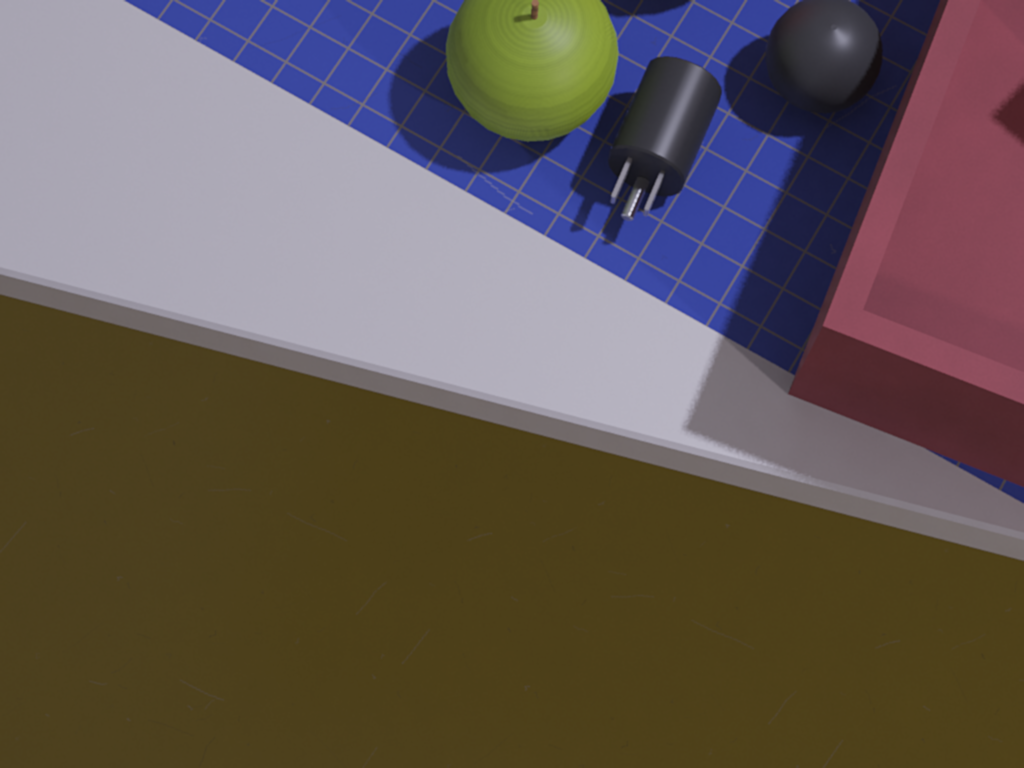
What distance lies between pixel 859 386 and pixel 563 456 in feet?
2.273

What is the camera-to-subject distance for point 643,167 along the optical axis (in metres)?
0.718

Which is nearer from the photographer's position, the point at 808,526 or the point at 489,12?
the point at 489,12

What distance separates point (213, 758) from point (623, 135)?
2.349 feet

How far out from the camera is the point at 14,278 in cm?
72.7

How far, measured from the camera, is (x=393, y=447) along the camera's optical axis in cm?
136.6

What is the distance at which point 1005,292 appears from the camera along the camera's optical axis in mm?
726

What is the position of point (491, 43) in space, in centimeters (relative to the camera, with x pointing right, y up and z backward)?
(-0.7, 11.9, -69.6)

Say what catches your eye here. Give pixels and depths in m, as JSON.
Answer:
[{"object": "ball", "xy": [824, 55], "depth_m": 0.712}]

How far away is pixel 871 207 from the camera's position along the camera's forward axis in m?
0.657

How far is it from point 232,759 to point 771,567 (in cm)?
38.1

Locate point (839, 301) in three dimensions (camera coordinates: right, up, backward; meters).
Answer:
(0.106, 0.027, -0.647)

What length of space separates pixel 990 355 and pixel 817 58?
12.4cm

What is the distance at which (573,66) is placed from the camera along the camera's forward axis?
2.286ft

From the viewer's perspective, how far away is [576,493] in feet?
4.459

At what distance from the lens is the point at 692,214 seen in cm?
73.6

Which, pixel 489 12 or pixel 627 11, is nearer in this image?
pixel 489 12

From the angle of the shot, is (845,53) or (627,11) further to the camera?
(627,11)
